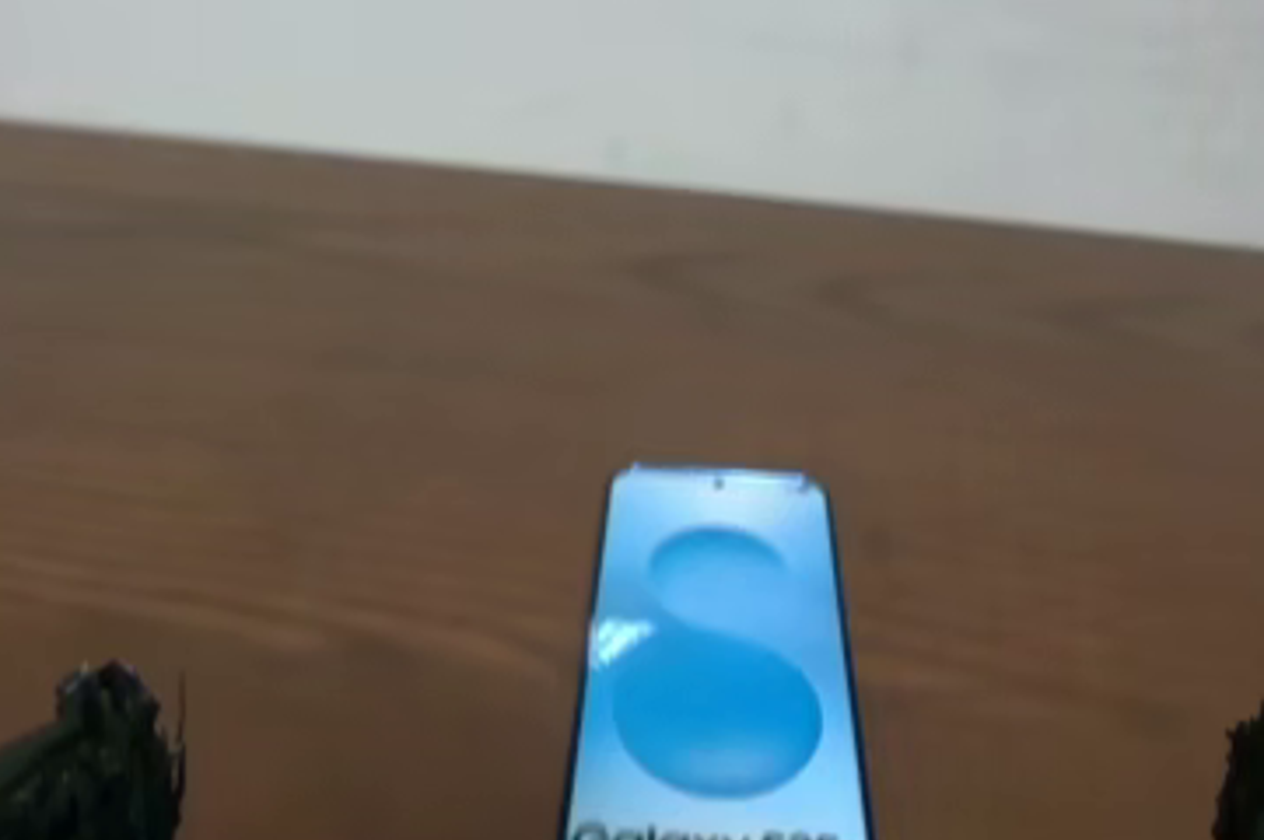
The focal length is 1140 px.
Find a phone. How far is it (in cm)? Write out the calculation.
Position in the image: (716, 789)
Opposite edges: (583, 685), (852, 698)
Apparent span = √((852 - 583)² + (698 - 685)²) = 269 px
Physical span ≈ 7.2 cm
Distance from the camera = focal length · physical span / apparent span = 1140 · 7.2 / 269 = 30.5 cm
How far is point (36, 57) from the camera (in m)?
0.574
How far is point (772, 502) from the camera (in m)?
0.372
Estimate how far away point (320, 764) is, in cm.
28.5
